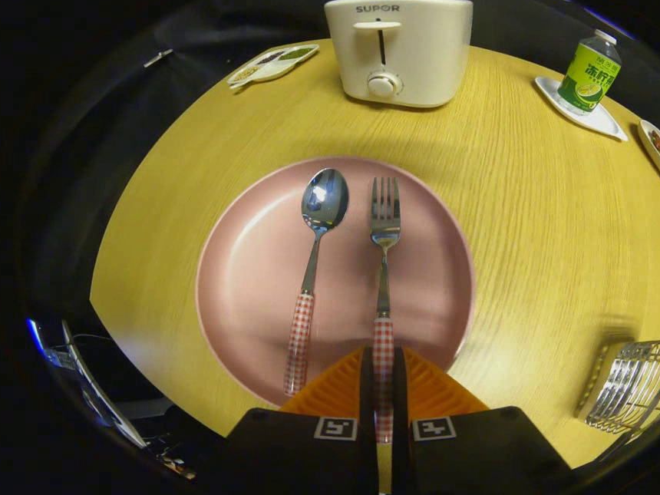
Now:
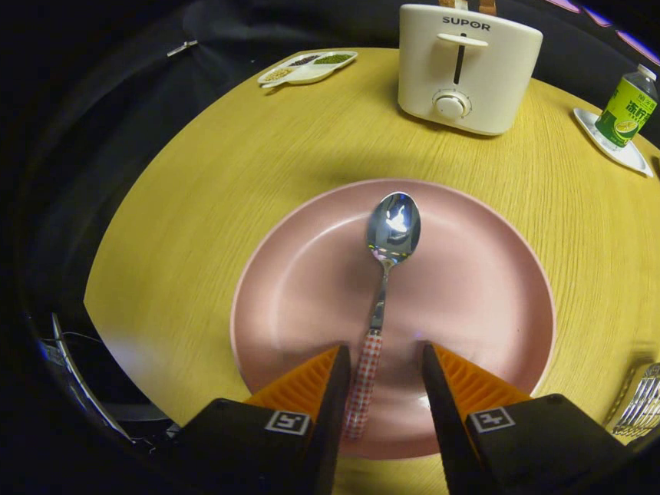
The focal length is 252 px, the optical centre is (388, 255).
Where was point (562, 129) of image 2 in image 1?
[518, 97]
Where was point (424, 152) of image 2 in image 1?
[364, 130]
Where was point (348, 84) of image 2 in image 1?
[306, 75]
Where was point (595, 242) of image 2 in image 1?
[546, 203]
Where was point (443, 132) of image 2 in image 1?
[386, 110]
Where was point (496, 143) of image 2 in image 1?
[437, 114]
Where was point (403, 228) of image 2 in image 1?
[330, 199]
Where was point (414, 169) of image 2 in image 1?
[351, 146]
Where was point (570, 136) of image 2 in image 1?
[527, 103]
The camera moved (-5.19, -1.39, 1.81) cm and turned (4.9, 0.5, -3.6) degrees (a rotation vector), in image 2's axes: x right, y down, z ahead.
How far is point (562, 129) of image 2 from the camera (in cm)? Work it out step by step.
Same point in image 1: (518, 97)
Lens distortion: too large to triangulate
Depth ≈ 24.4 cm
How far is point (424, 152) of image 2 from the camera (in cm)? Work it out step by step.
Same point in image 1: (364, 130)
Lens distortion: too large to triangulate
Depth ≈ 21.7 cm
